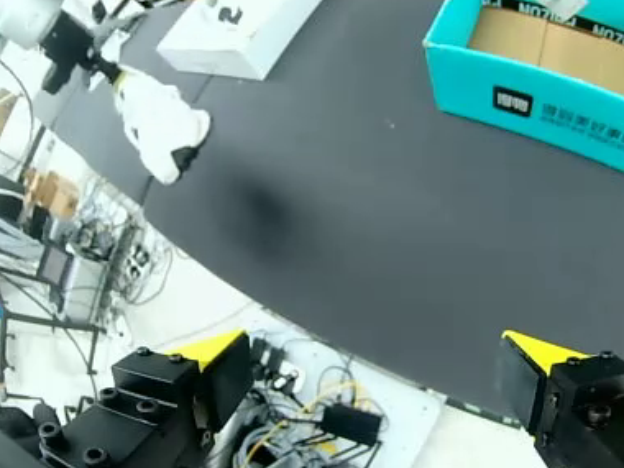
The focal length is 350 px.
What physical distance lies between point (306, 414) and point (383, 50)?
3.743 ft

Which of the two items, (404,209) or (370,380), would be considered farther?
(370,380)

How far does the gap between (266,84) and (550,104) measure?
1.833ft

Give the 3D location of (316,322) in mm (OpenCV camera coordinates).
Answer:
(4, 134, 517)

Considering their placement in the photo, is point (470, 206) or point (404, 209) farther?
point (404, 209)

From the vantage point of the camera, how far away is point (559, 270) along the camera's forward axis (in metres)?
0.381

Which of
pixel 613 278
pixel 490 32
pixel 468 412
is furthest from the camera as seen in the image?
pixel 468 412

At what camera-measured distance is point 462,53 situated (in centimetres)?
35.9

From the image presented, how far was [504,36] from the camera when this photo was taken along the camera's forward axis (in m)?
0.484

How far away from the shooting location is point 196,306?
5.267 feet

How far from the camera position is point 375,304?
0.485 meters

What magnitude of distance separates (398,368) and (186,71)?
90.0 cm

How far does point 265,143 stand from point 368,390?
2.821 ft

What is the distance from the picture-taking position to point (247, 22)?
77.8 centimetres

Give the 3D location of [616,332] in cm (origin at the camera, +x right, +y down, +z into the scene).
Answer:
(39.9, 14.5, 32.1)

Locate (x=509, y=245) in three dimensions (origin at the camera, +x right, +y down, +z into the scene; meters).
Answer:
(0.268, 0.018, 0.421)

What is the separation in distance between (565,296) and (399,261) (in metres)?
0.243

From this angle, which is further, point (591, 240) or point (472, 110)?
point (472, 110)

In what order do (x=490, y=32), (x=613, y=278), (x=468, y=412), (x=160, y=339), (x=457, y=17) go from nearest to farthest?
(x=613, y=278) < (x=457, y=17) < (x=490, y=32) < (x=468, y=412) < (x=160, y=339)

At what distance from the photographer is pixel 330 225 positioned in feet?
1.789

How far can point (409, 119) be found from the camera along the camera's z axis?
53.4cm

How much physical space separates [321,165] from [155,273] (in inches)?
60.19

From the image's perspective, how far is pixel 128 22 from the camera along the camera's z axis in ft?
4.232
